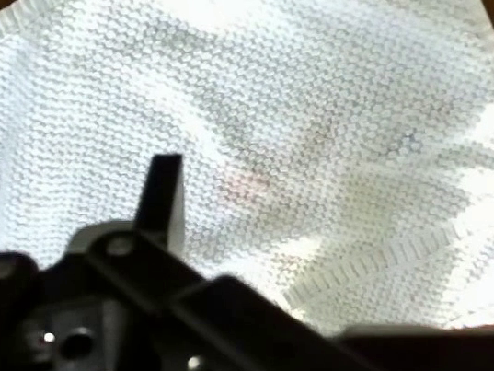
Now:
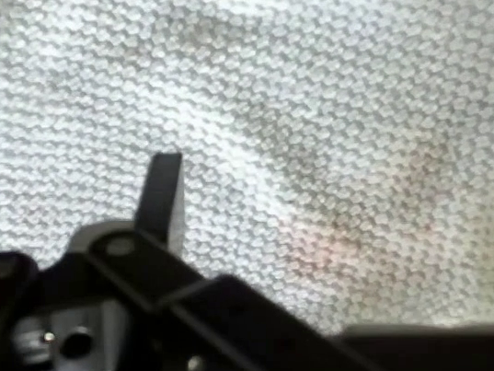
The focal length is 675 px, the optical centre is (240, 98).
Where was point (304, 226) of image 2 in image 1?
[233, 169]
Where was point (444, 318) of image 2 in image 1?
[317, 234]
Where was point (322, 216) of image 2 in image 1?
[245, 164]
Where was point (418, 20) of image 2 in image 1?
[318, 47]
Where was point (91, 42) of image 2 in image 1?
[102, 38]
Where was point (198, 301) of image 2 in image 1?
on the gripper
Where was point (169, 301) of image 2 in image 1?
on the gripper
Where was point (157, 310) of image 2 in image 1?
on the gripper
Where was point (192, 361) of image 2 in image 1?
on the gripper
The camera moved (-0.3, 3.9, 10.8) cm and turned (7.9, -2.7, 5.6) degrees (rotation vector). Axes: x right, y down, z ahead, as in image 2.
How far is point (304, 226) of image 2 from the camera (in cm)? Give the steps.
Same point in image 1: (233, 169)
Lens distortion: small
Without the rotation = (233, 169) rotated by (-7.9, 2.7, -5.6) degrees = (277, 264)
Parallax in y = 264 − 226 = 38 px
Pixels from centre = 264 − 98 = 166 px
Depth = (focal length × move down − pixels from centre × move ahead) ÷ parallax = (675 × 3.9 − 166 × 10.8) ÷ 38 = (2632.5 − 1792.8) ÷ 38 = 839.7 ÷ 38 = 22.1 cm
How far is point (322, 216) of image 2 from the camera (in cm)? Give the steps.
Same point in image 1: (245, 164)
Lens distortion: small
Without the rotation = (245, 164) rotated by (-7.9, 2.7, -5.6) degrees = (289, 258)
Parallax in y = 258 − 216 = 42 px
Pixels from centre = 258 − 98 = 160 px
Depth = (focal length × move down − pixels from centre × move ahead) ÷ parallax = (675 × 3.9 − 160 × 10.8) ÷ 42 = (2632.5 − 1728) ÷ 42 = 904.5 ÷ 42 = 21.5 cm
